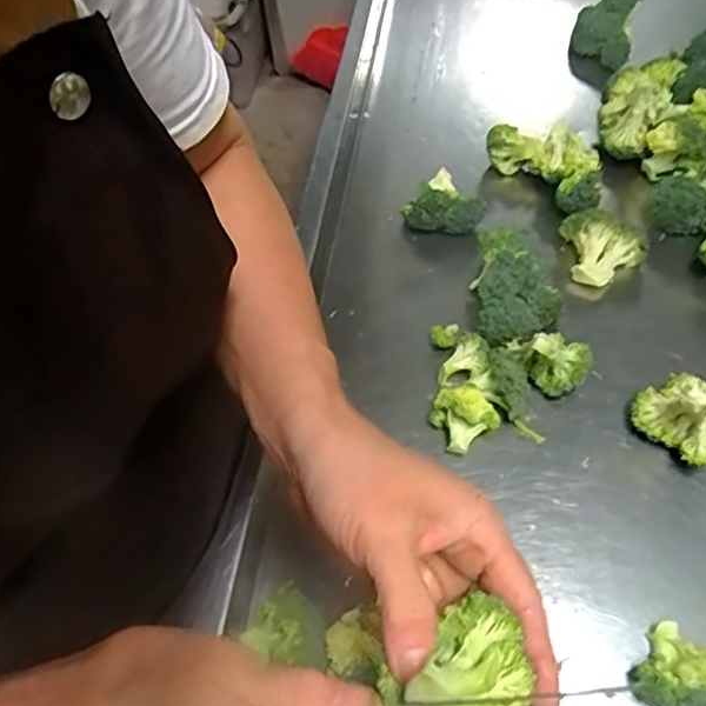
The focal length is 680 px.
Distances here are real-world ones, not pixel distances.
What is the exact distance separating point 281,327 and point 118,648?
15.2 cm

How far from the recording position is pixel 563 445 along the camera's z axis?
483 millimetres

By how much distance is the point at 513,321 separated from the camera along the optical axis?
0.511 m

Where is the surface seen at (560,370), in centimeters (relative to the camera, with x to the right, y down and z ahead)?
(15.1, 1.2, 49.4)

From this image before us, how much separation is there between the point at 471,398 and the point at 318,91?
150.4 cm

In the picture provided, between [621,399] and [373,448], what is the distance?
0.295 metres

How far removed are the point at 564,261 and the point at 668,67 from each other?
0.228 meters

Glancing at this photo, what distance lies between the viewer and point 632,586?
17.05 inches

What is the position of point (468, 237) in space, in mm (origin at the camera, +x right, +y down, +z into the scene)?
(102, -102, 597)

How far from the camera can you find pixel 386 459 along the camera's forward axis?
0.271 m

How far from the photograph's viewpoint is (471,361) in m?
0.508

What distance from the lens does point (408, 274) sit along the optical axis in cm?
58.4

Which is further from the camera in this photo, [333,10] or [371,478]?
[333,10]

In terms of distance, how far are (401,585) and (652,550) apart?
26.5 cm

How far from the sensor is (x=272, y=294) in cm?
33.8

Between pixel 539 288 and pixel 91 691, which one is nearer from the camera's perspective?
pixel 91 691

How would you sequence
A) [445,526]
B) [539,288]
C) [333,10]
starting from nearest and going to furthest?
[445,526], [539,288], [333,10]

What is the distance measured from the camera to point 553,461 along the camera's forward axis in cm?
47.8

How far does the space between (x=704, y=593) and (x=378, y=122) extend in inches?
20.28

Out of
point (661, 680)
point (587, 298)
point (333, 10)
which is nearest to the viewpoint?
point (661, 680)

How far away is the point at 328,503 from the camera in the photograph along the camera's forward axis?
0.876 ft

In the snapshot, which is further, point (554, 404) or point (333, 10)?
point (333, 10)

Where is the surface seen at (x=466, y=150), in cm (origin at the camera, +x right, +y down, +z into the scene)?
(10.8, -19.4, 64.7)
